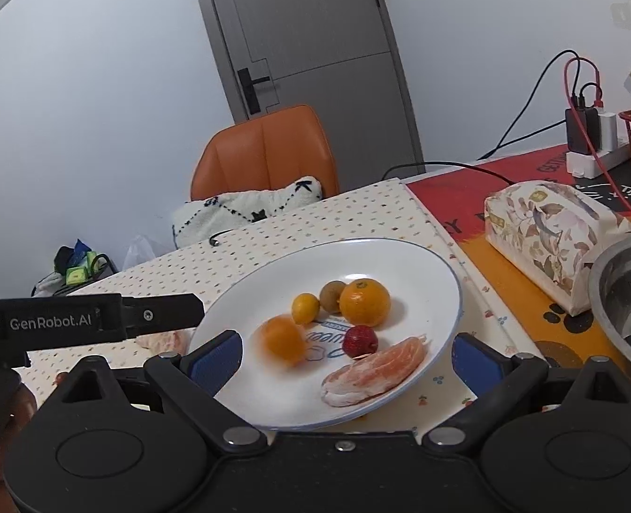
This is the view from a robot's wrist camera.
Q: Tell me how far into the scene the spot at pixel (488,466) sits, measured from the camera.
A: 0.044 m
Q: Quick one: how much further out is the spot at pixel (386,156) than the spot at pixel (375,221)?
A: 1.346 m
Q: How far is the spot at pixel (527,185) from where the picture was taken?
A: 0.253 m
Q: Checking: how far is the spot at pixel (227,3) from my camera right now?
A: 1.370 m
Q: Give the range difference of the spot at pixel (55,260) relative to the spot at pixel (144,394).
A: 1.631 m
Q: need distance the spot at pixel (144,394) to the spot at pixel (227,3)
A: 1.869 m
